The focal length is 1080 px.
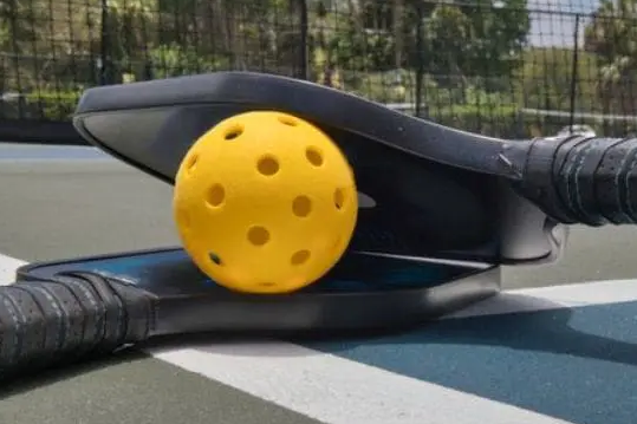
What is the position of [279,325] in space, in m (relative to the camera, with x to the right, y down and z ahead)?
(-0.09, 0.25, 2.43)

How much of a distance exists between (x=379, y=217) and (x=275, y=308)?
59 cm

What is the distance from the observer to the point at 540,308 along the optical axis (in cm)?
285

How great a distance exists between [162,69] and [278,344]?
386 inches

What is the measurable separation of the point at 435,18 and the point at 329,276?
1020cm

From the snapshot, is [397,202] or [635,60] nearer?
[397,202]

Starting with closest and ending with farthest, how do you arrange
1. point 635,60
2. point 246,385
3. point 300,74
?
1. point 246,385
2. point 300,74
3. point 635,60

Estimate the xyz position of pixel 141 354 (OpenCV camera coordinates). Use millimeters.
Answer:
(-376, 303, 2278)

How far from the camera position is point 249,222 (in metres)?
2.33

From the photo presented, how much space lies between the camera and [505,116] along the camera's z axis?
1327 cm

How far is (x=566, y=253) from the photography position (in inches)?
163

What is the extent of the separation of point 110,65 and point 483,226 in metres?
9.88

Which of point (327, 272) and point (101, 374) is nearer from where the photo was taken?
point (101, 374)

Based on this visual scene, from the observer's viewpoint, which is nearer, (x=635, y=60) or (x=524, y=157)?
(x=524, y=157)

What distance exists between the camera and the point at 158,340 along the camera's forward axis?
2.38 meters

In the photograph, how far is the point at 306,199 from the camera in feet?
7.74

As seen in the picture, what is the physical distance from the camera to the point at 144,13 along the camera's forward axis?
12.2 m

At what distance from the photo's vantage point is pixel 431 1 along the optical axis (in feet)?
39.8

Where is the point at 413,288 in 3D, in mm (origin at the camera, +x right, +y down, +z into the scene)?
(223, 181, 2567)

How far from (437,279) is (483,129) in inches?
404

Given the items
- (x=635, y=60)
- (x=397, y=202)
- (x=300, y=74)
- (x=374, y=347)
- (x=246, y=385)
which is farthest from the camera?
(x=635, y=60)

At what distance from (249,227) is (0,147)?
14.4 m

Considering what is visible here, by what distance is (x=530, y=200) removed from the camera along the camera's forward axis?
259 centimetres
